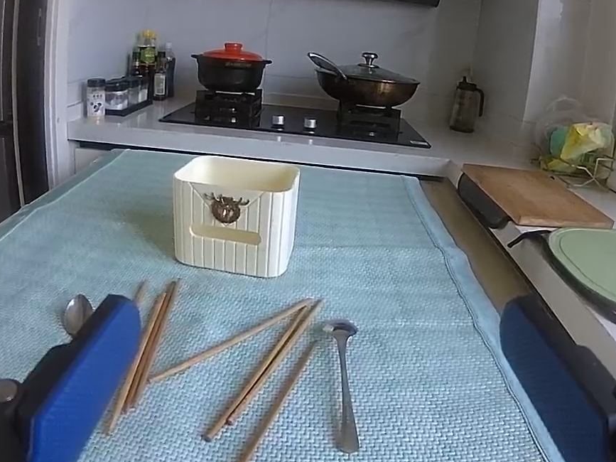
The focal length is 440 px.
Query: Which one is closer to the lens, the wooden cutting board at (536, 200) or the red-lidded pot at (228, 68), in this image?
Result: wooden cutting board
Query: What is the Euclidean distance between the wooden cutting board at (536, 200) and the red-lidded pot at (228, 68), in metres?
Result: 0.93
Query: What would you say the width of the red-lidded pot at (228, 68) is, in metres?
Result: 0.21
